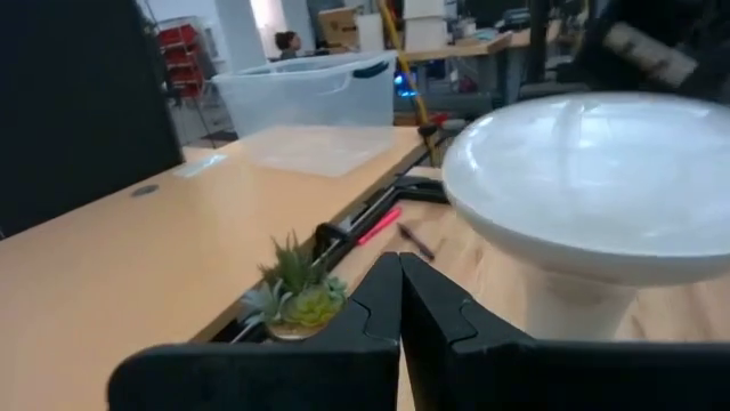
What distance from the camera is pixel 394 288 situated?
3.13 inches

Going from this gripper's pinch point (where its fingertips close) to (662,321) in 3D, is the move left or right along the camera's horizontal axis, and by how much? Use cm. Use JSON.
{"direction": "right", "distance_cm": 33.1}

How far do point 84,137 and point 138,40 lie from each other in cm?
31.2

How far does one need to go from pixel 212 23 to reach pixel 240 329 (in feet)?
19.442

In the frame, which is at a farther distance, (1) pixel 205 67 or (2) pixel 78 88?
(1) pixel 205 67

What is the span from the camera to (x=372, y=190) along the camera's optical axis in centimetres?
84.8

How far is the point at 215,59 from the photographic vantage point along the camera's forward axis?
17.769 ft

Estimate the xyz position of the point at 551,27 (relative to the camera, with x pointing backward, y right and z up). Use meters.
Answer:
(-0.955, 0.479, 0.470)

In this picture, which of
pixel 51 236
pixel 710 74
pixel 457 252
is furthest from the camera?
pixel 51 236

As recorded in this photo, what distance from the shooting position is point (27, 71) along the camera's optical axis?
0.878 meters

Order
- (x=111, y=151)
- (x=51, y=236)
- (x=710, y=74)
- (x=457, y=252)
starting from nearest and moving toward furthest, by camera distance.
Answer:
(x=710, y=74), (x=457, y=252), (x=51, y=236), (x=111, y=151)

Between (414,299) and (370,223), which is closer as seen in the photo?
(414,299)

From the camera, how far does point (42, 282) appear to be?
2.190ft

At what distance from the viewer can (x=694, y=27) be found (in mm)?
198

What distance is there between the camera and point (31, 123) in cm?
89.7

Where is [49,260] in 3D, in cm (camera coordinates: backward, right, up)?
(-73.6, -64.2, -10.6)

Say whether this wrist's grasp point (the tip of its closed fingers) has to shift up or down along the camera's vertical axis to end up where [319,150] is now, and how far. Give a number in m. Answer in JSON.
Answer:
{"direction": "up", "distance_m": 0.161}

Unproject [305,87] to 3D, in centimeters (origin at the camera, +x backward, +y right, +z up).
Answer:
(-80.8, -13.7, 26.5)

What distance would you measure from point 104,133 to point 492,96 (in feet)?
6.790

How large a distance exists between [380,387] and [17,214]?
1.229 metres

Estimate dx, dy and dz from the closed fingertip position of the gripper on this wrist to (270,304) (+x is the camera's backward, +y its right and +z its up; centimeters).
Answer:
(-30.4, -11.9, -8.9)

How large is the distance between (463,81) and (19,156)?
2.294 metres

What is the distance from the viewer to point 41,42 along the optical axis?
0.887 metres

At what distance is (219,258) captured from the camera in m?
0.649

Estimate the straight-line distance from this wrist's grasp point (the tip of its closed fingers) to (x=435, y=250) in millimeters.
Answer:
517

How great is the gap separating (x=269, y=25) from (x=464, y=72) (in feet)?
13.272
